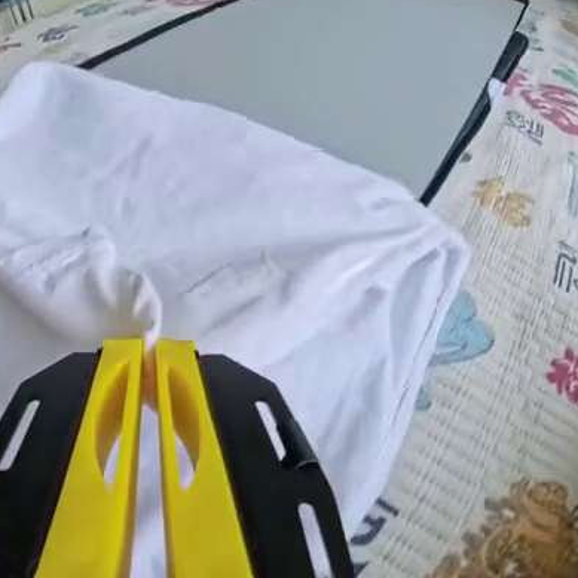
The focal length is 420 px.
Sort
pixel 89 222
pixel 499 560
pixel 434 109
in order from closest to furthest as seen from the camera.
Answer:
pixel 499 560 → pixel 89 222 → pixel 434 109

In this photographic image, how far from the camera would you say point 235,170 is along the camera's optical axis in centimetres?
50.0

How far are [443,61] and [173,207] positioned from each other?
0.662 meters

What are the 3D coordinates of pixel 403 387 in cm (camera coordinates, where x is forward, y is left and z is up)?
(38.3, -10.8, -8.5)

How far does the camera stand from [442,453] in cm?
35.4

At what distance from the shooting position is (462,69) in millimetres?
777

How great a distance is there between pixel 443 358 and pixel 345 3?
95.9cm

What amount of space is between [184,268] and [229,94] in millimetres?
350

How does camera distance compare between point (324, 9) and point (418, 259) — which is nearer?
point (418, 259)

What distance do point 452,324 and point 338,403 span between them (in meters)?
0.160

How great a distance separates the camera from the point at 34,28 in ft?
3.021

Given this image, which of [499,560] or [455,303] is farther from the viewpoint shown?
[455,303]

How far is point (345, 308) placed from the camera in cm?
40.3

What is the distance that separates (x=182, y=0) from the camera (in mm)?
998

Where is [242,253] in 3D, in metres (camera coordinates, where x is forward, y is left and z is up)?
(0.421, 0.045, 0.036)

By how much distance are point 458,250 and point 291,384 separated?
265 mm

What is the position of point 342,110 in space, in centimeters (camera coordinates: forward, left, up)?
(60.8, -8.8, 25.8)

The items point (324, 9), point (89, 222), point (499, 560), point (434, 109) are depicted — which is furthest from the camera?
point (324, 9)

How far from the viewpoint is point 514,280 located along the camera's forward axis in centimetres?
48.3

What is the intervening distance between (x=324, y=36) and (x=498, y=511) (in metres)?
0.836

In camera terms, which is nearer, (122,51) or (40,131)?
(40,131)

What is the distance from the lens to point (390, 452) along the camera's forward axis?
347 mm

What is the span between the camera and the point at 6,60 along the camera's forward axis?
78.5 centimetres
